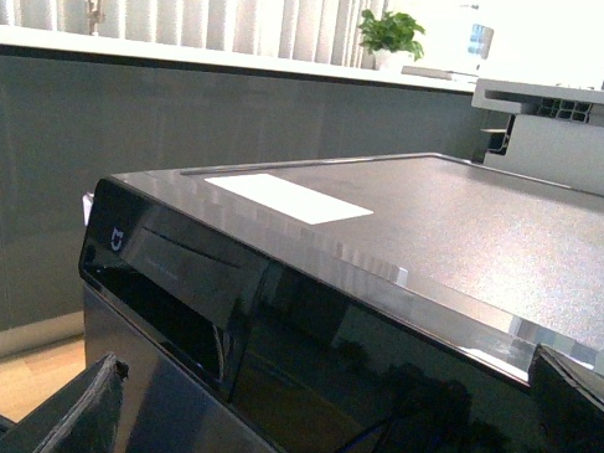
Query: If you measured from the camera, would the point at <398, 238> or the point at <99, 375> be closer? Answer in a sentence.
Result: Out of the point at <398, 238> and the point at <99, 375>, closest to the camera is the point at <99, 375>.
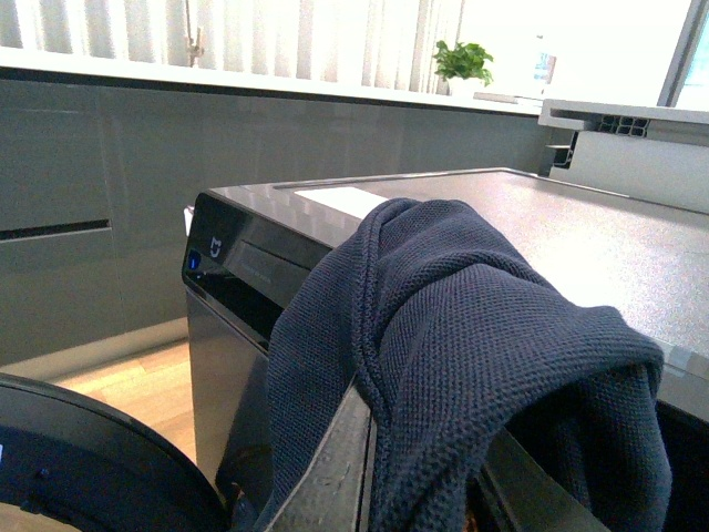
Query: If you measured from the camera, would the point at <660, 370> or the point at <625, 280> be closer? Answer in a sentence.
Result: Out of the point at <660, 370> and the point at <625, 280>, closest to the camera is the point at <660, 370>.
